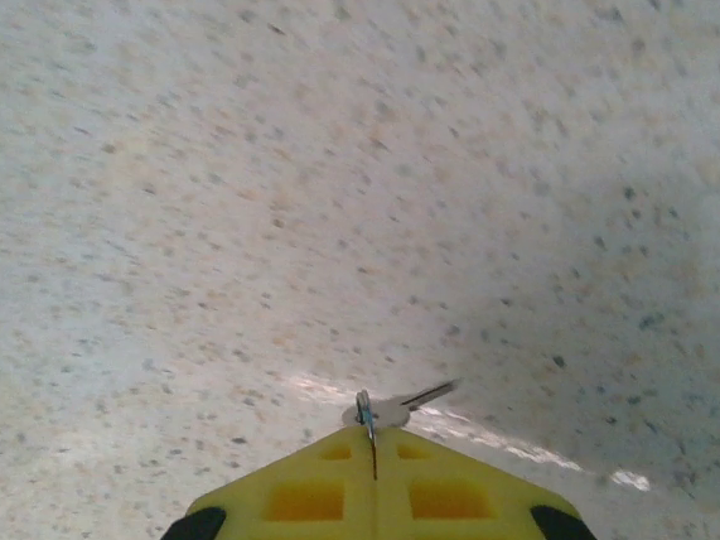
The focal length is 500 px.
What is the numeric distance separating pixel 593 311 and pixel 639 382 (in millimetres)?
18

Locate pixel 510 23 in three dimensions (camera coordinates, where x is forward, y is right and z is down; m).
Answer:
(0.112, 0.034, -0.057)

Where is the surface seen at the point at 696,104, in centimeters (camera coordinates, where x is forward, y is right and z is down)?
(9.7, 6.8, -3.3)

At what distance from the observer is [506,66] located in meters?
0.113

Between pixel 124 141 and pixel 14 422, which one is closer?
pixel 124 141

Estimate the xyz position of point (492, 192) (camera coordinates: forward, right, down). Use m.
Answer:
(0.117, 0.032, -0.018)

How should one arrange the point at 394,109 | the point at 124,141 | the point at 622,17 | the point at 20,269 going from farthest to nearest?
the point at 20,269, the point at 124,141, the point at 394,109, the point at 622,17

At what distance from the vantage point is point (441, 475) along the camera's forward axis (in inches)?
2.83

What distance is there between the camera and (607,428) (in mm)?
110

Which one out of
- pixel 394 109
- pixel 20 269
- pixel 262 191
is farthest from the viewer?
pixel 20 269

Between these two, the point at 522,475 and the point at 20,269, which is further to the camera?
the point at 20,269

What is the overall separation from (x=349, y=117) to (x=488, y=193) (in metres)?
0.043

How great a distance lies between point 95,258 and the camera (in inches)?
7.25

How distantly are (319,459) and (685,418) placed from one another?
80mm

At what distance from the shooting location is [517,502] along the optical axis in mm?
64

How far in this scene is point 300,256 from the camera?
0.470ft

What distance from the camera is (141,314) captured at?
17.5 cm

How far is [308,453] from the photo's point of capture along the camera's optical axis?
0.080 meters

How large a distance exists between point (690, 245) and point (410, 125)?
68mm

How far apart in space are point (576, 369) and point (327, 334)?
6.6 centimetres

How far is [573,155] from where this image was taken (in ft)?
0.356

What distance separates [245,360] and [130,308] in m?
0.053

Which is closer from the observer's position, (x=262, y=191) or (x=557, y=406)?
(x=557, y=406)
